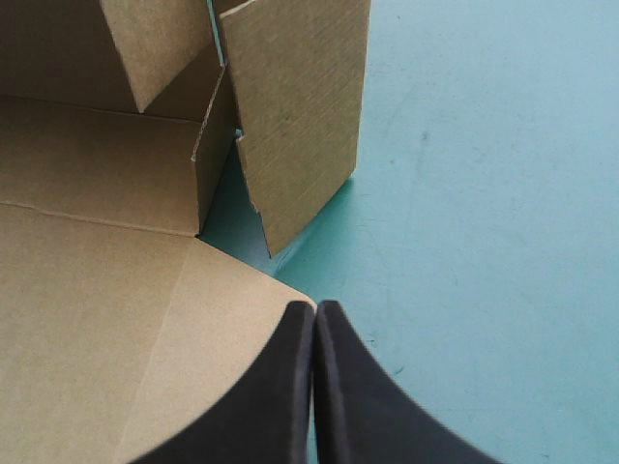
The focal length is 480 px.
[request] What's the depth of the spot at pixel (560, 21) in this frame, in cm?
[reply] Approximately 44.6 cm.
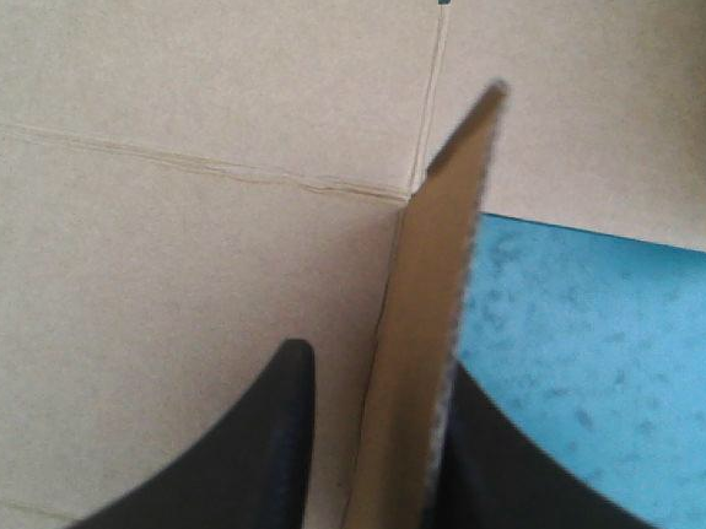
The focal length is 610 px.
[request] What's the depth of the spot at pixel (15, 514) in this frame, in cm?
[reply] Approximately 16.8 cm.
